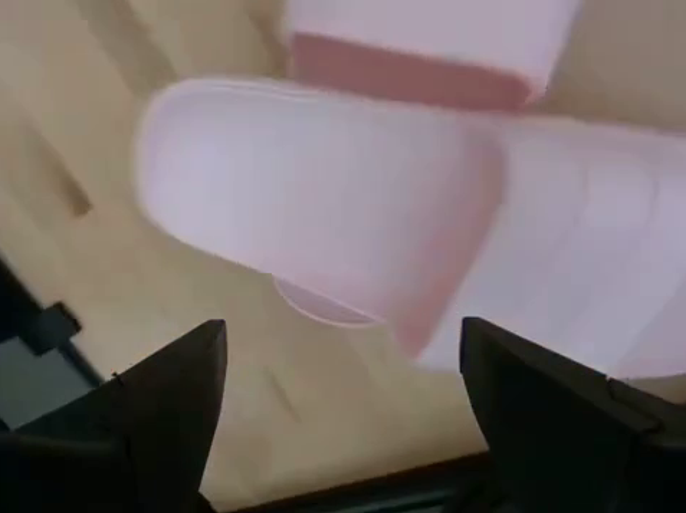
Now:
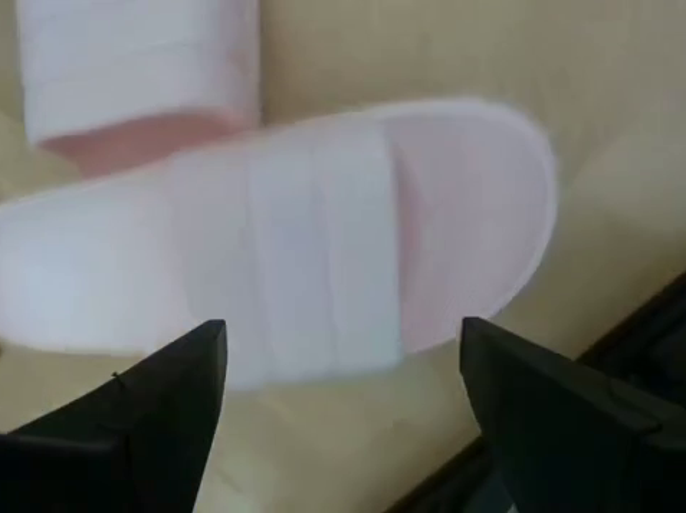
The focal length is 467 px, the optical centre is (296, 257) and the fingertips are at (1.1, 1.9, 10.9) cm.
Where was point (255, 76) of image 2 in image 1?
[554, 61]
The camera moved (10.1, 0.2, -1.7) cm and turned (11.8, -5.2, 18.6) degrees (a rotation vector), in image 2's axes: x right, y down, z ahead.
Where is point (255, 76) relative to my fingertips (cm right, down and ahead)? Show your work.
Same point in image 1: (554, 61)
Lens distortion: small
Without the rotation = (554, 61) rotated by (-11.8, 5.2, -18.6) degrees = (528, 84)
Shift in x = 528 - 255 = 273 px
Pixels from centre = 528 - 296 = 232 px
Depth = (focal length * move right - pixels from centre * move ahead) / shift = (467 * 10.1 - 232 * (-1.7)) / 273 = (4716.7 - (-394.4)) / 273 = 5111.1 / 273 = 18.7 cm
Right of the camera = (x - centre x) * depth / focal length = (255 - 296) * 18.7 / 467 = -1.6 cm
Down from the camera = (y - centre y) * depth / focal length = (76 - 257) * 18.7 / 467 = -7.2 cm
Offset = (right, down, depth) - fingertips = (-1.6, -7.2, 18.7) - (1.1, 1.9, 10.9) = (-2.7, -9.1, 7.8) cm
Would closing now pinch that exact spot? no
